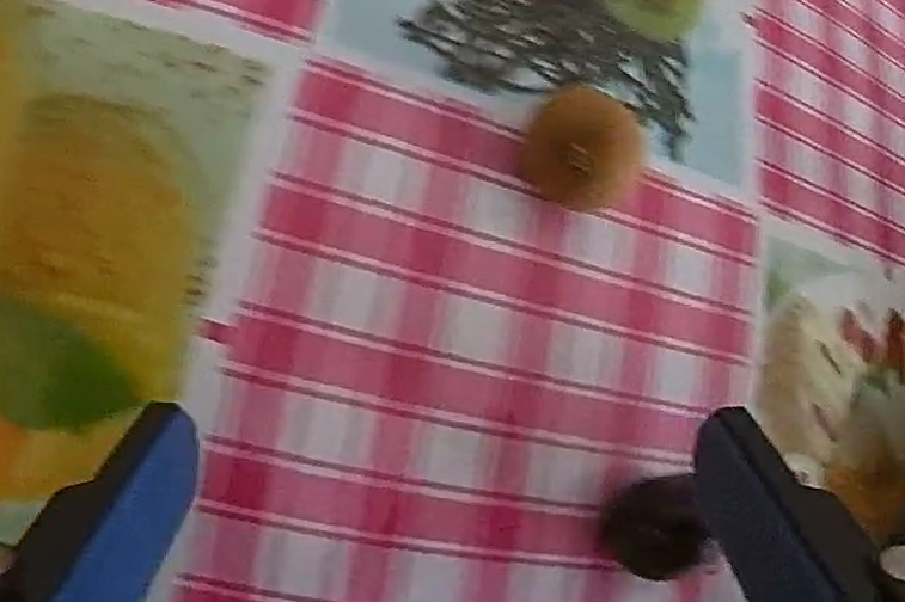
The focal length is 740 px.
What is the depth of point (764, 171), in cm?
18.7
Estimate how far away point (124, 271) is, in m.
0.125
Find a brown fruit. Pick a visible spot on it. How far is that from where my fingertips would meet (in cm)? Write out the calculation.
Where the fingertips would meet: at (440, 399), depth ≈ 13.1 cm
Brown fruit: at (585, 152), depth ≈ 14.1 cm
Ahead = object depth − fingertip depth = 14.1 − 13.1 = 1.0 cm
Right of the fingertips ≈ 2.8 cm
Down from the fingertips ≈ -4.6 cm
Total distance = √(ahead² + right² + down²) = √(1.0² + 2.8² + (-4.6)²) = 5.5 cm
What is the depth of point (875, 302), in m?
0.192
